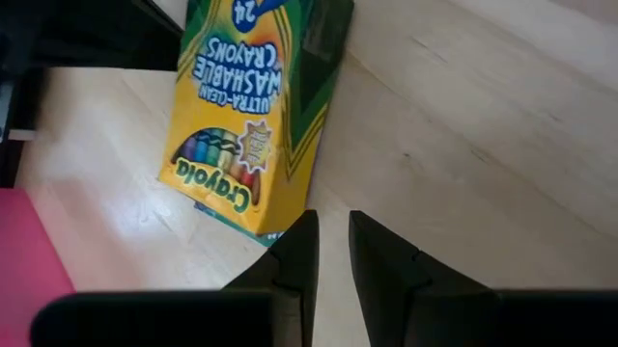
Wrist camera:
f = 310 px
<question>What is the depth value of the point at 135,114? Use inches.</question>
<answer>8.4 inches.</answer>
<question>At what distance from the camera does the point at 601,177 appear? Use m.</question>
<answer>0.089 meters.</answer>
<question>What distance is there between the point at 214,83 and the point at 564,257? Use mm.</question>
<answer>141 millimeters.</answer>
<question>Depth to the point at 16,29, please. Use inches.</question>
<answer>4.5 inches.</answer>
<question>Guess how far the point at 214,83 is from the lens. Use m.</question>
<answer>0.136 meters.</answer>
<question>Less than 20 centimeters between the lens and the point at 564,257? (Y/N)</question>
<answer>Y.</answer>
